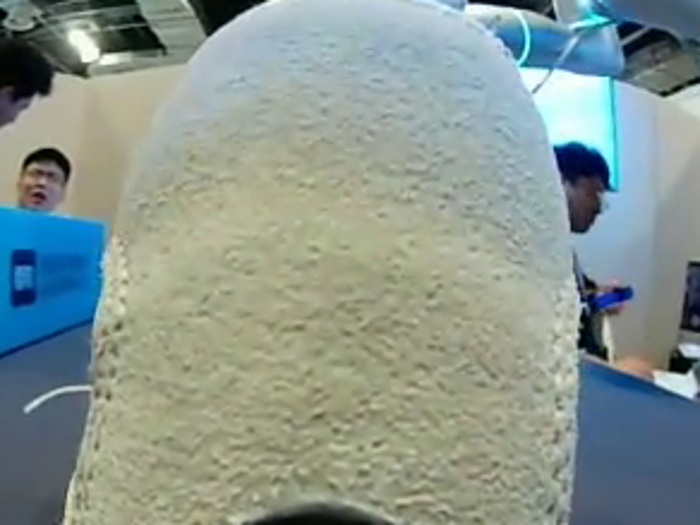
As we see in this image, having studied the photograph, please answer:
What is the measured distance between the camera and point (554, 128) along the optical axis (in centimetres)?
174.1

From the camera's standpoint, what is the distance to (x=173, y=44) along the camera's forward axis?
17.177 feet

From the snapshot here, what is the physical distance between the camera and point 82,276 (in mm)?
601

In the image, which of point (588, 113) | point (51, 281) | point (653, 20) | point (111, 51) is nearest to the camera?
point (653, 20)

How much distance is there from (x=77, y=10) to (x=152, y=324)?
20.392 ft

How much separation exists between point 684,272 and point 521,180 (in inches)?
114.25

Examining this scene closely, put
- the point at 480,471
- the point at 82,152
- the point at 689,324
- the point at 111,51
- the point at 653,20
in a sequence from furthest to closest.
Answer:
the point at 111,51, the point at 82,152, the point at 689,324, the point at 653,20, the point at 480,471

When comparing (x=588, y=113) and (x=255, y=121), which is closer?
(x=255, y=121)

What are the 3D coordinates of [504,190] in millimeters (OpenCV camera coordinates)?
(21, -10, 66)

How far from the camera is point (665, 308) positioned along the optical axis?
7.571 feet

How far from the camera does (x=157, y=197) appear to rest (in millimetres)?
64

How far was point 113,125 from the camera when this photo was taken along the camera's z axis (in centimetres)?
250.0

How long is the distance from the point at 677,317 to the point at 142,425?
114.78 inches

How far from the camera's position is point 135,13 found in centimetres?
488.8

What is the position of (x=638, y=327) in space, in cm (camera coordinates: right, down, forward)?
(148.1, 27.4, 227.7)

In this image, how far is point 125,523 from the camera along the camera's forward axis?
0.165ft

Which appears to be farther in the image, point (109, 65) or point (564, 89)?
point (109, 65)

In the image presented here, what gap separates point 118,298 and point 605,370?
21.67 inches

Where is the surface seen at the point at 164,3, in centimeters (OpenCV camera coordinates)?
(-185.4, -282.1, 463.1)

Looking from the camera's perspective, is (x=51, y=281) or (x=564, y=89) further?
(x=564, y=89)

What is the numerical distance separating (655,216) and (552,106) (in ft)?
3.389

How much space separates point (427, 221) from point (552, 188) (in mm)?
24

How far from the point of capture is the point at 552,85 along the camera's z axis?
1734mm
